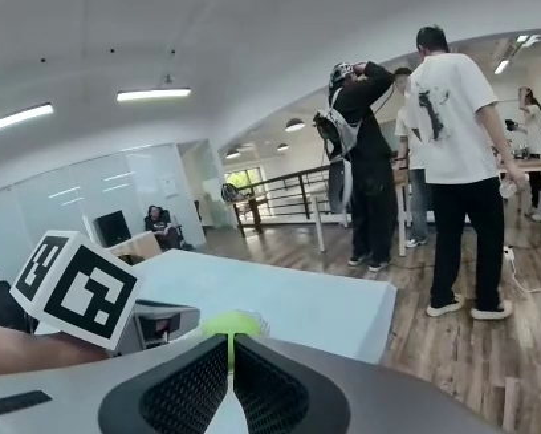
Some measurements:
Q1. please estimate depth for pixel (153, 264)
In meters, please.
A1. That's 0.93 metres.

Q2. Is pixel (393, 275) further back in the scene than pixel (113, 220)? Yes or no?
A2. no

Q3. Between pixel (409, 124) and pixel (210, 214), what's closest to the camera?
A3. Pixel (409, 124) is in front.

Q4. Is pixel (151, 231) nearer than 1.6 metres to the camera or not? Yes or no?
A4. no

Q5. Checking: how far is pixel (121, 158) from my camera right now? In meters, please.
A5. It's roughly 2.93 metres from the lens.

